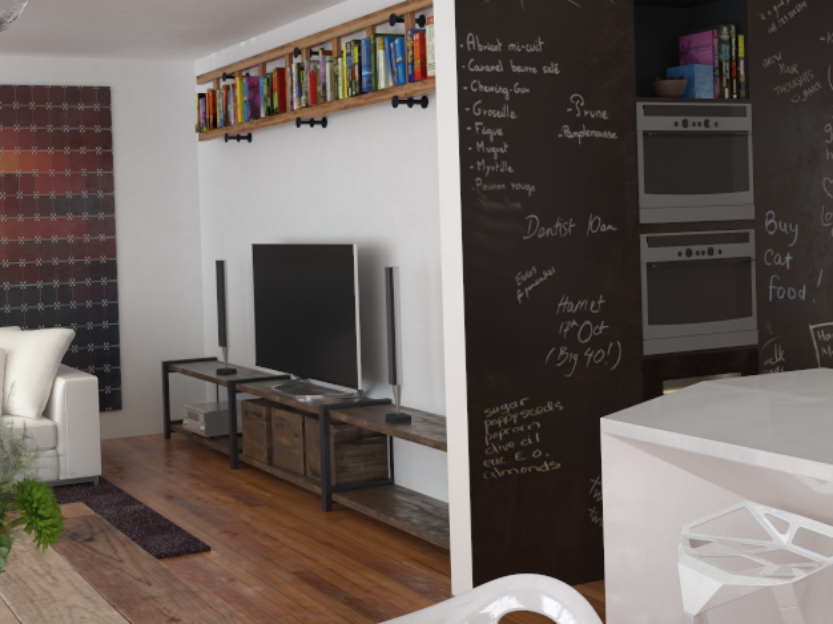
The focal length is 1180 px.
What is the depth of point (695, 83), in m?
4.667
